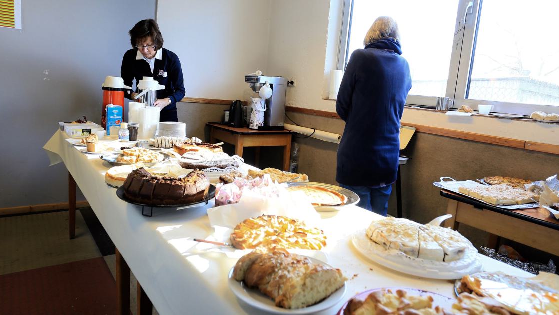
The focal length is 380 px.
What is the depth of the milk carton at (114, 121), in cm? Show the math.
Endpoints: (111, 104), (109, 135)
True size ≈ 19.7 cm
Apparent size = sqrt((111 - 109)^2 + (135 - 104)^2) = 31 px
Depth = focal length * true size / apparent size = 380 * 19.7 / 31 = 241.5 cm
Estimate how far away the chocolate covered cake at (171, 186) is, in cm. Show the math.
Endpoints: (122, 185), (209, 188)
True size ≈ 24.5 cm
Apparent size = sqrt((209 - 122)^2 + (188 - 185)^2) = 87 px
Depth = focal length * true size / apparent size = 380 * 24.5 / 87 = 107.0 cm
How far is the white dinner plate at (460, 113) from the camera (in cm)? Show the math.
Endpoints: (445, 113), (474, 114)
True size ≈ 18.5 cm
Apparent size = sqrt((474 - 445)^2 + (114 - 113)^2) = 29 px
Depth = focal length * true size / apparent size = 380 * 18.5 / 29 = 242.4 cm
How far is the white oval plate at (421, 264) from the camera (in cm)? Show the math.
Endpoints: (352, 246), (481, 266)
True size ≈ 28.1 cm
Apparent size = sqrt((481 - 352)^2 + (266 - 246)^2) = 131 px
Depth = focal length * true size / apparent size = 380 * 28.1 / 131 = 81.5 cm
